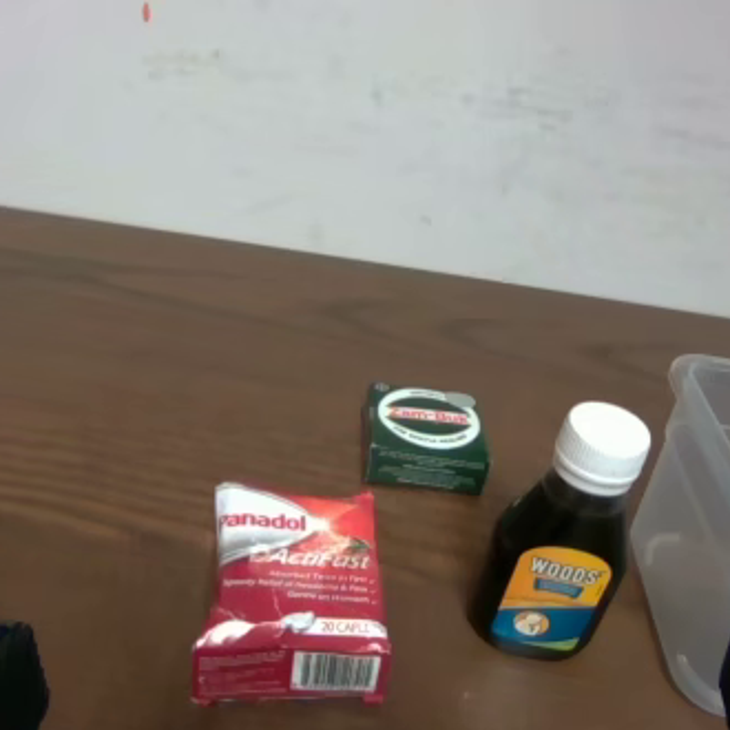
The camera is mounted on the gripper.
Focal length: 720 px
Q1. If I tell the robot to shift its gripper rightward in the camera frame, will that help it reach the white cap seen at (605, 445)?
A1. yes

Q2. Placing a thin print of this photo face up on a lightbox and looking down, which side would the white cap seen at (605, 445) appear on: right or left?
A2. right

